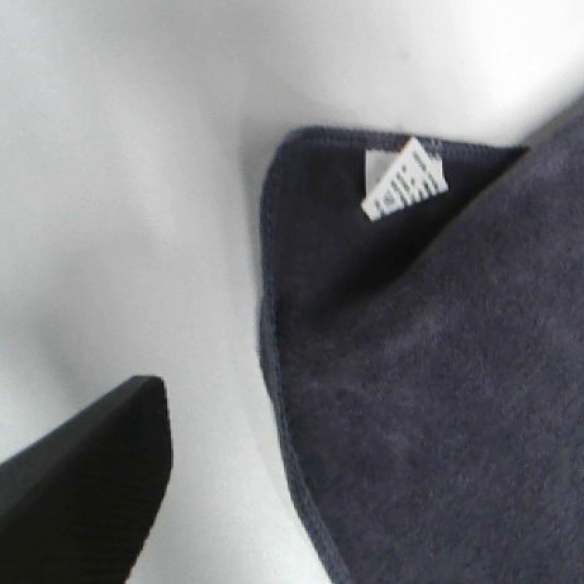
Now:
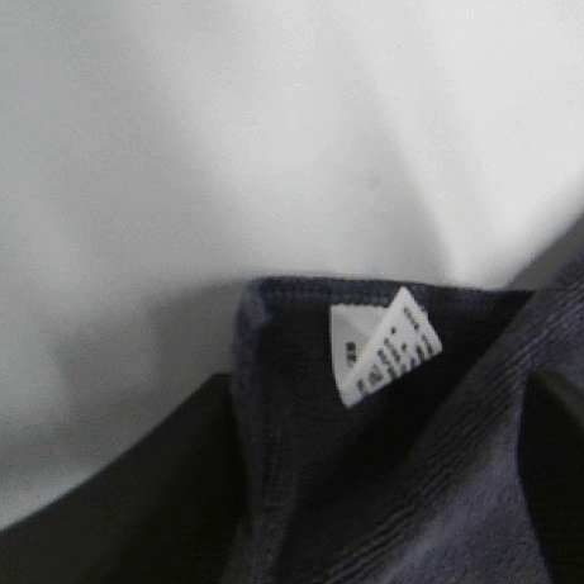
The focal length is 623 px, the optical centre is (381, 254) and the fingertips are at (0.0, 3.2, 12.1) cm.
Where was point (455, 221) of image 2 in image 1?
[468, 90]
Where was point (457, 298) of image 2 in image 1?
[468, 151]
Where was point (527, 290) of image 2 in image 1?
[527, 146]
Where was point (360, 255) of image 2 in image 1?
[390, 112]
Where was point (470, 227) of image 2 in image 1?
[482, 95]
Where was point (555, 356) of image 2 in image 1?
[541, 192]
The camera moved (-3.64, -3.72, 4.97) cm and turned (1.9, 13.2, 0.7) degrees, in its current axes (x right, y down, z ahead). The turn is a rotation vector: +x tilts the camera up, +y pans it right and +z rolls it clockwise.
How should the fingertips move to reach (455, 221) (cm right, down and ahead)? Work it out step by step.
Same point in image 1: (468, 90)
Lens distortion: small
Corrected for the turn = (468, 90) rotated by (-1.9, -13.2, -0.7) degrees = (322, 113)
Shift in x = 322 − 455 = -133 px
Pixels from centre = 322 − 381 = -59 px
Depth = (focal length × move right − pixels from centre × move ahead) ÷ shift = (623 × (-3.64) − (-59) × 4.97) ÷ (-133) = (-2267.72 − (-293.23)) ÷ (-133) = -1974.49 ÷ (-133) = 14.8 cm
Right of the camera = (x − centre x) × depth ÷ focal length = (455 − 381) × 14.8 ÷ 623 = 1.8 cm
Down from the camera = (y − centre y) × depth ÷ focal length = (221 − 254) × 14.8 ÷ 623 = -0.8 cm
From the fingertips = (right, down, depth) − fingertips = (1.8, -0.8, 14.8) − (0.0, 3.2, 12.1) = (1.8, -4.0, 2.7) cm
If I closed now, would that point be between the fingertips? no
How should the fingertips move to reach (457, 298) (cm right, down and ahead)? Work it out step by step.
Same point in image 1: (468, 151)
Lens distortion: small
Corrected for the turn = (468, 151) rotated by (-1.9, -13.2, -0.7) degrees = (323, 173)
Shift in x = 323 − 457 = -134 px
Pixels from centre = 323 − 381 = -58 px
Depth = (focal length × move right − pixels from centre × move ahead) ÷ shift = (623 × (-3.64) − (-58) × 4.97) ÷ (-134) = (-2267.72 − (-288.26)) ÷ (-134) = -1979.46 ÷ (-134) = 14.8 cm
Right of the camera = (x − centre x) × depth ÷ focal length = (457 − 381) × 14.8 ÷ 623 = 1.8 cm
Down from the camera = (y − centre y) × depth ÷ focal length = (298 − 254) × 14.8 ÷ 623 = 1.0 cm
From the fingertips = (right, down, depth) − fingertips = (1.8, 1.0, 14.8) − (0.0, 3.2, 12.1) = (1.8, -2.2, 2.7) cm
If I closed now, would that point be between the fingertips? no
